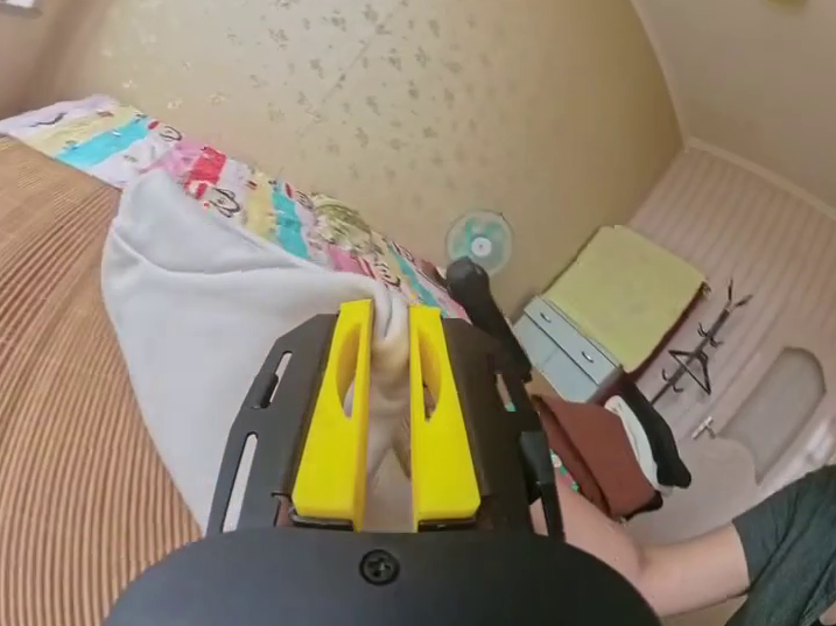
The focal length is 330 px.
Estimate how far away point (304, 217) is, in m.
1.35
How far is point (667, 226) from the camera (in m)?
2.34
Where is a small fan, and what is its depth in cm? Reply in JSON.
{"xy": [479, 241], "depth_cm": 183.0}
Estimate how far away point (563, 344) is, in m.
2.37
